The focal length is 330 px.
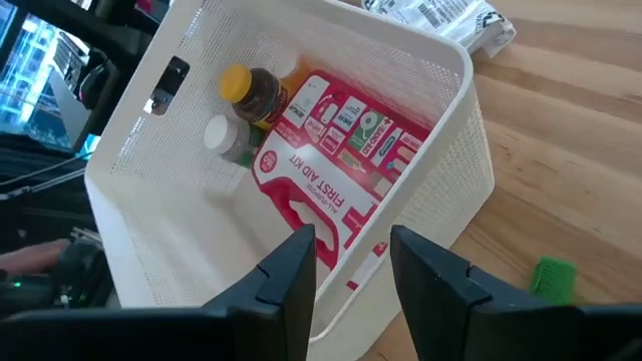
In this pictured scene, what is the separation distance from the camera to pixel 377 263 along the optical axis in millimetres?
197

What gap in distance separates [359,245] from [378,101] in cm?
20.0

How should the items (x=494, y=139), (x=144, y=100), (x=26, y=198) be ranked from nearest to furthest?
1. (x=494, y=139)
2. (x=144, y=100)
3. (x=26, y=198)

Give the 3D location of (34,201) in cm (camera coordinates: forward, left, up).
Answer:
(61.4, 55.9, -3.7)

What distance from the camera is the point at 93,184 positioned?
39.9cm

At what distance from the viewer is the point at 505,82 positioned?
0.339 meters

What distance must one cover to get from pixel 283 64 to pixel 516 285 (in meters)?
0.377

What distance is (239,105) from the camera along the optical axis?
41.1 cm

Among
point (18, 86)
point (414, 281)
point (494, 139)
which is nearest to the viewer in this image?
point (414, 281)

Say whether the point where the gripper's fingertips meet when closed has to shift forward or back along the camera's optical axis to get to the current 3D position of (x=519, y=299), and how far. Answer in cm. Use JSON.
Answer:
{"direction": "back", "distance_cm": 4.9}

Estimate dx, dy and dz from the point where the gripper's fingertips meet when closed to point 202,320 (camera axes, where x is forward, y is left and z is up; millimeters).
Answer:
(-74, 24, 3)

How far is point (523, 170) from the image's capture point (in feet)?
1.014

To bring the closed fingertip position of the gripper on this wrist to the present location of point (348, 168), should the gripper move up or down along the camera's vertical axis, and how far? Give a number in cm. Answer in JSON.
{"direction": "up", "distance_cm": 3.1}

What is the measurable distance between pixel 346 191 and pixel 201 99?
0.249 metres

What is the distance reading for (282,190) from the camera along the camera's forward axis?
374mm

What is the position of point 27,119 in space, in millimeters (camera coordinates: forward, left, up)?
(2882, 2686, 550)

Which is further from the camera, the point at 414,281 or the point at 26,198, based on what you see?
the point at 26,198

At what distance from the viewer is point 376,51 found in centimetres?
22.0

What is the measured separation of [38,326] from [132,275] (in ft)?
1.064

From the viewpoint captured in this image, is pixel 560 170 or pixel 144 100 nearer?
pixel 560 170

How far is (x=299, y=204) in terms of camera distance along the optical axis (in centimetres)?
36.5

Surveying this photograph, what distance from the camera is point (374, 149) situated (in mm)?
309

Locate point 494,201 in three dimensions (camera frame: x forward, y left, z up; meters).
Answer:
(0.319, -0.162, -0.019)

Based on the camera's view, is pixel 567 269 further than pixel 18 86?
No

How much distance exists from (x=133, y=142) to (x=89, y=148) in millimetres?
731

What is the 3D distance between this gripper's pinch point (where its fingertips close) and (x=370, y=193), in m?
0.193
